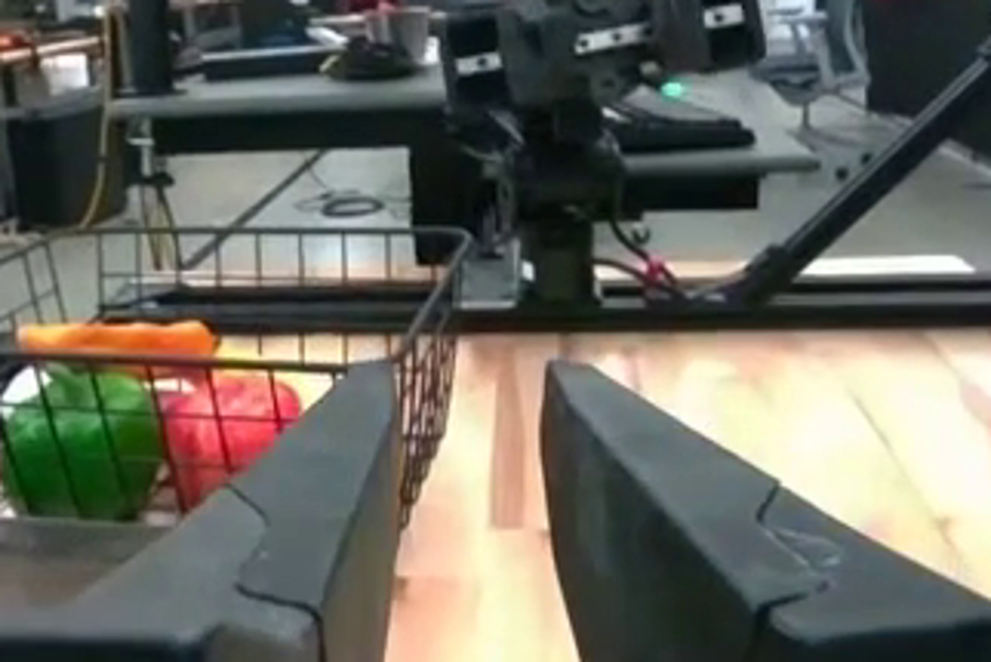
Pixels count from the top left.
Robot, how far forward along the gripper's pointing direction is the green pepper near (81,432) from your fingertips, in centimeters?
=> 33.7
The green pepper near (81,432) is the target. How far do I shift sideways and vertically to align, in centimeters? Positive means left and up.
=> (16.2, -21.2)
